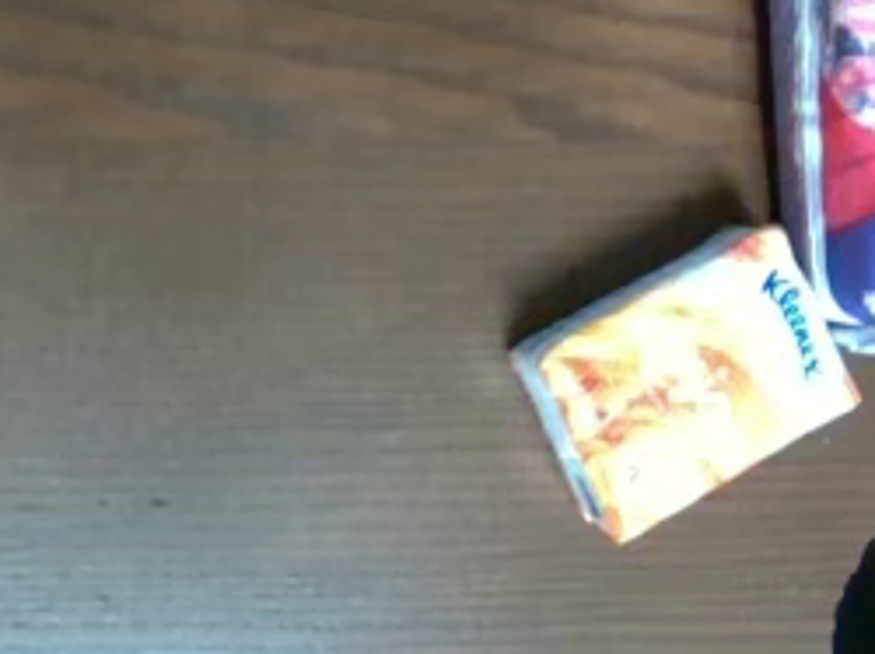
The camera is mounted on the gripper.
**Find the distance between the snack wrapper located at <684, 379> and the camera.**
28.4 cm

**Teleop here, how wide is the snack wrapper located at <684, 379> so I can set the jaws?**
7.4 cm

